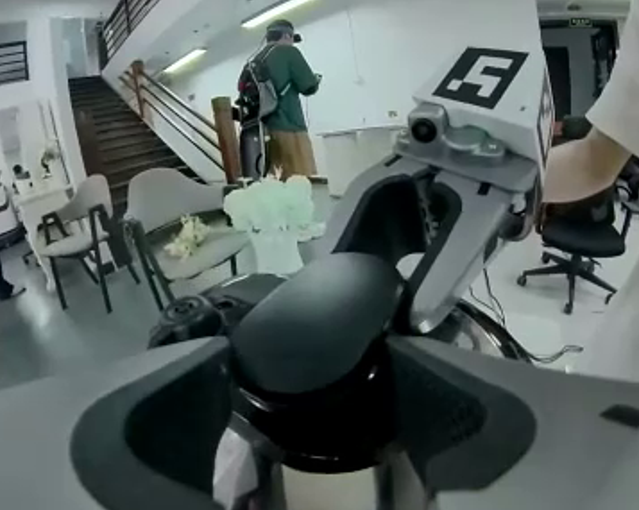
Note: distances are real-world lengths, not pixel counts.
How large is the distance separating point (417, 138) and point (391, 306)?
0.389 ft

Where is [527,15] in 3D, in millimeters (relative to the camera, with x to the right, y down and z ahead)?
(2009, -2119, 1561)

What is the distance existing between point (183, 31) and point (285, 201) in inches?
168.76

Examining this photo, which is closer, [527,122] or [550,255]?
[527,122]

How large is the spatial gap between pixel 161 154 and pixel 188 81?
2.133 metres

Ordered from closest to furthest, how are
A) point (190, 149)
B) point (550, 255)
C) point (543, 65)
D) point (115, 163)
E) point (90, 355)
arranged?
1. point (543, 65)
2. point (90, 355)
3. point (550, 255)
4. point (115, 163)
5. point (190, 149)

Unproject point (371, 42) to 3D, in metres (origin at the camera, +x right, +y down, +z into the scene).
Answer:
(0.610, -2.321, 2.402)

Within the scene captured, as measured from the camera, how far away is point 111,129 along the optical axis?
298.7 centimetres

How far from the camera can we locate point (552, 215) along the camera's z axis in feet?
4.814

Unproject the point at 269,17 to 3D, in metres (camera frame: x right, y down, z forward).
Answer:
(-0.568, -2.755, 2.381)

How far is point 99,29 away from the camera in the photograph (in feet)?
10.846

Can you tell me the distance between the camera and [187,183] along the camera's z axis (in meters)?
1.207

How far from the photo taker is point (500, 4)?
1.624 m

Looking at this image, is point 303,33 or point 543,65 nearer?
point 543,65

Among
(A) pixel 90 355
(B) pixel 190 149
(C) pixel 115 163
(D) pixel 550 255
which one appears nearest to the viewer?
(A) pixel 90 355

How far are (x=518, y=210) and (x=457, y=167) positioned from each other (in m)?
0.048

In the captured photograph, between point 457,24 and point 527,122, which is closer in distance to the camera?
point 527,122

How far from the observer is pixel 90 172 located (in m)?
1.584

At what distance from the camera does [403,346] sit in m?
0.085

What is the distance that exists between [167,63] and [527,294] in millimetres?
5848

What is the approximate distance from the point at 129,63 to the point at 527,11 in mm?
5430

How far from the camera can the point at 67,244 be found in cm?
130.5

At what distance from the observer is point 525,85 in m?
0.116
